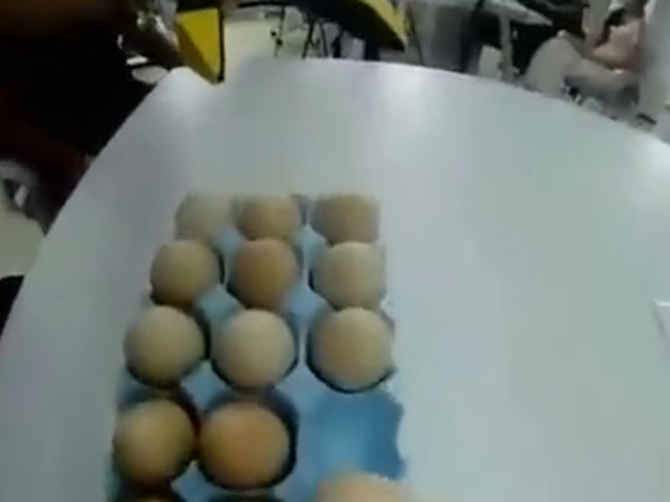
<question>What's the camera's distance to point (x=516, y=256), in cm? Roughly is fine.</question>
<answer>28 centimetres</answer>
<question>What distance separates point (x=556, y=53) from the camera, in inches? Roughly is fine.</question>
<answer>60 inches</answer>
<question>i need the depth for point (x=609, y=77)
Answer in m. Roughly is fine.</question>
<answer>1.47 metres</answer>
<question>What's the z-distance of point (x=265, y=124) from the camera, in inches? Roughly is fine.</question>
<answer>15 inches</answer>
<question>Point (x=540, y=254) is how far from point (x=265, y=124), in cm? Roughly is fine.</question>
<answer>30 centimetres</answer>
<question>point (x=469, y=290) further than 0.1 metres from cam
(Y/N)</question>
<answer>Y</answer>
